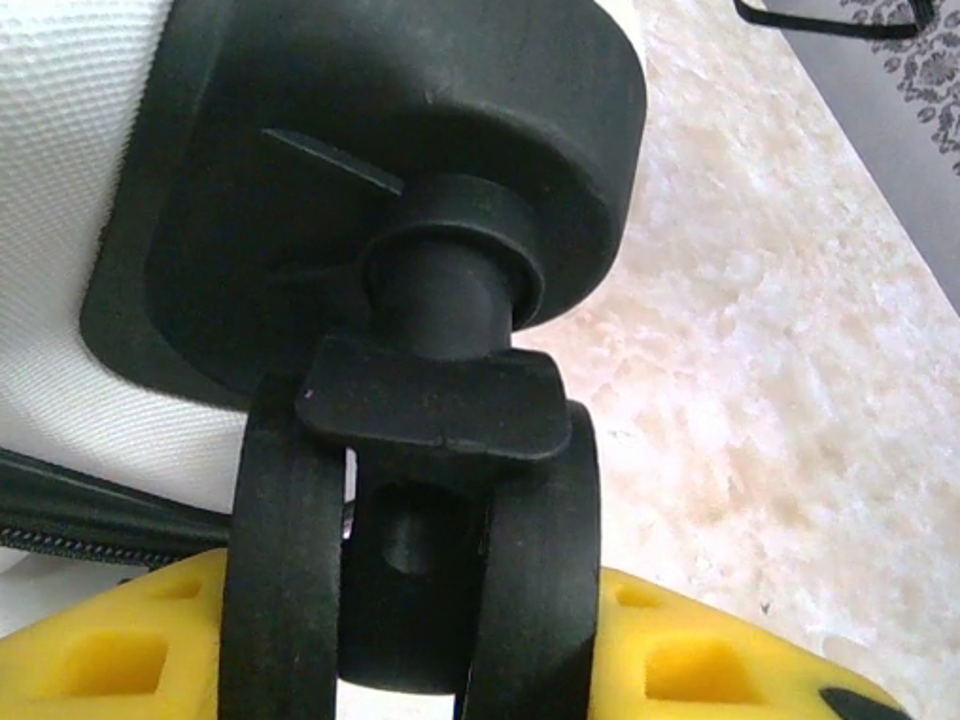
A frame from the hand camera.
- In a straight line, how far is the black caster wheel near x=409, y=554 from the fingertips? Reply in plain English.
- Close to 1.6 cm.
